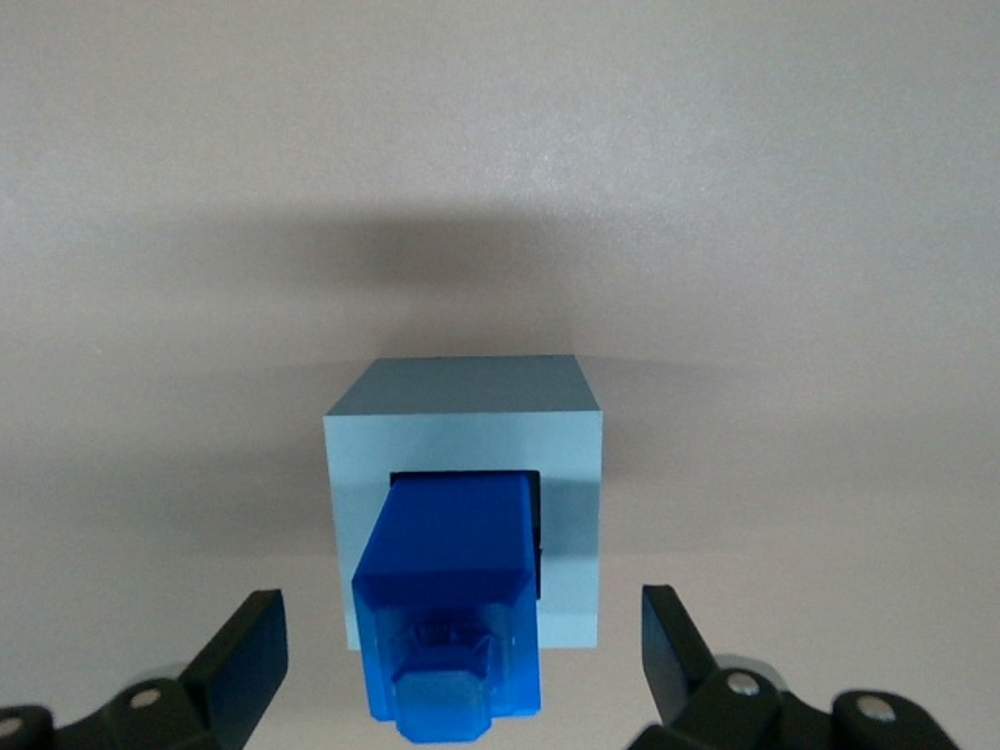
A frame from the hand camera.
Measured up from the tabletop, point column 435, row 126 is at 0.0 inches.
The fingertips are 5.0 inches off the tabletop.
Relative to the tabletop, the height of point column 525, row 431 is 3.1 inches.
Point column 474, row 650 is 5.8 inches above the tabletop.
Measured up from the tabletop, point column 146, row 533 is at 0.0 inches.
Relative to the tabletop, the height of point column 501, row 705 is 5.5 inches.
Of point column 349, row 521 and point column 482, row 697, point column 482, row 697 is higher.
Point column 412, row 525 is 4.3 inches above the tabletop.
